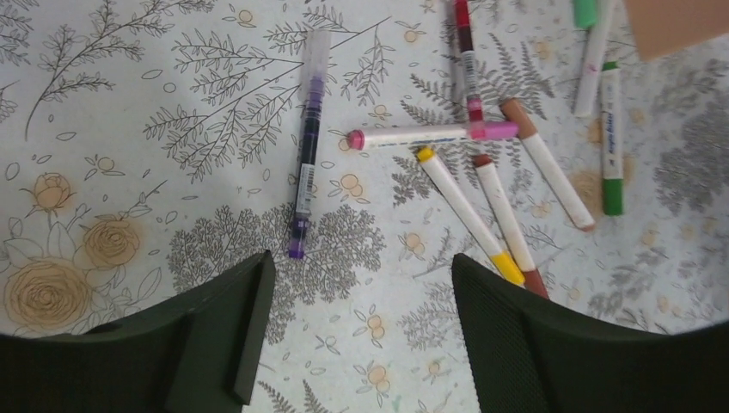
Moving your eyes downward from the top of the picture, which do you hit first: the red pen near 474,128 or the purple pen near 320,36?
The purple pen
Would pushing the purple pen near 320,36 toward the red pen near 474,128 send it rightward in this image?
Yes
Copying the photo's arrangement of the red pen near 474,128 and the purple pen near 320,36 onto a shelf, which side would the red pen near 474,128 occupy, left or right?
Right
